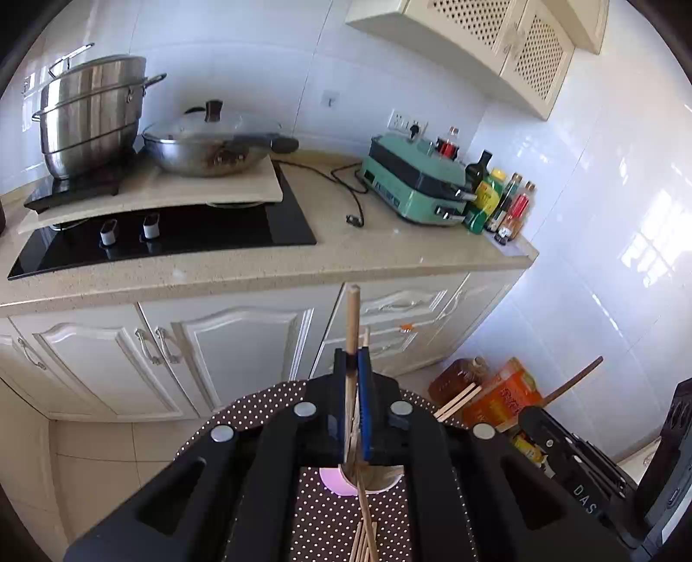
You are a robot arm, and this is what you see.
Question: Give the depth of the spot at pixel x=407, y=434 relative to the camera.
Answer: About 70 mm.

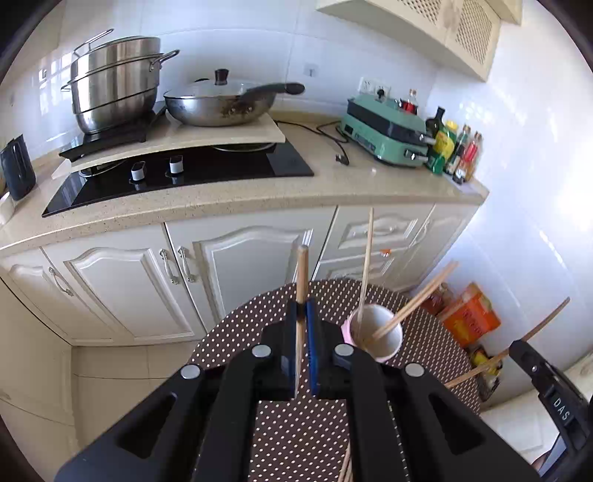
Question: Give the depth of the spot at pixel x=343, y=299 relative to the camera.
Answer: About 424 mm.

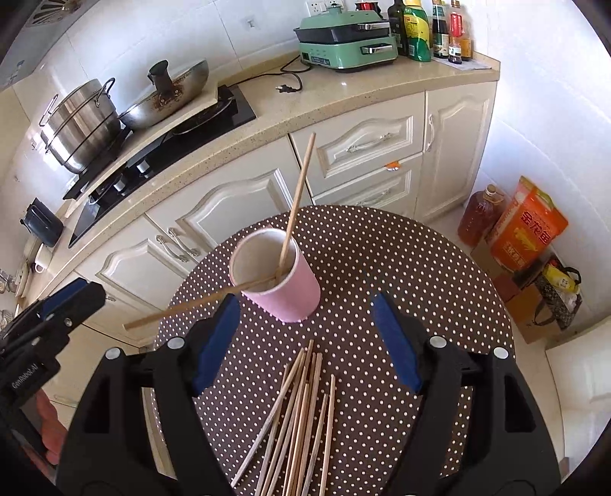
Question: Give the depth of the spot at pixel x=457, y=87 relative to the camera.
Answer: About 499 mm.

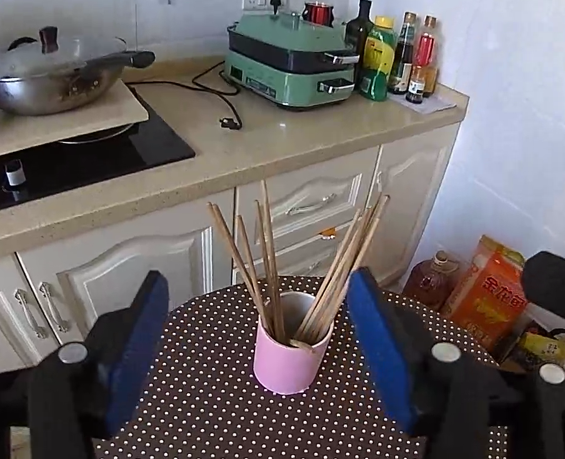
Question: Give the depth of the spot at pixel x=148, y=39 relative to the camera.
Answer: About 945 mm.

